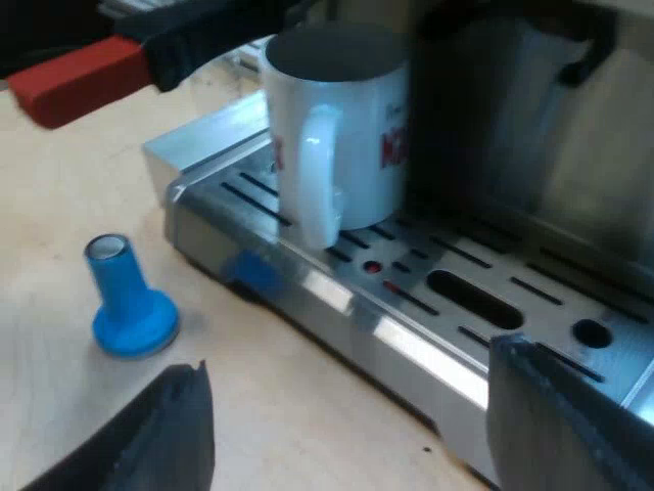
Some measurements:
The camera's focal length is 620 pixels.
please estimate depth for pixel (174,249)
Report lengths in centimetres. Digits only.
44.7
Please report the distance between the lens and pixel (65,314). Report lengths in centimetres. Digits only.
40.2
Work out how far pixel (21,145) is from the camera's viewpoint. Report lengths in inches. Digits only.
22.1
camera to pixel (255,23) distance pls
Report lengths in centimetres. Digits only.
27.4
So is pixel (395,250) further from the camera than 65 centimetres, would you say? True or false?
False
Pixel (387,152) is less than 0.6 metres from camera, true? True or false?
True
